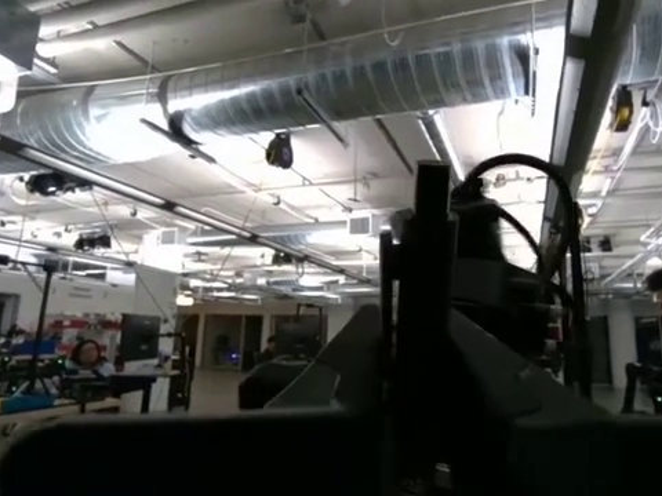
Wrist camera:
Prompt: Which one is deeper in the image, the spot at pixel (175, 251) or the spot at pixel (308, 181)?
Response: the spot at pixel (175, 251)

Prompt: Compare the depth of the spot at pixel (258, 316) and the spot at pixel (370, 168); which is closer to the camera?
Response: the spot at pixel (370, 168)

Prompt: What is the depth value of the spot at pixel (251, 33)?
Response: ~2.88 meters

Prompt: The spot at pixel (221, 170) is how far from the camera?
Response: ~4.54 meters

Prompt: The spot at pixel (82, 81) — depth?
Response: ~3.50 meters

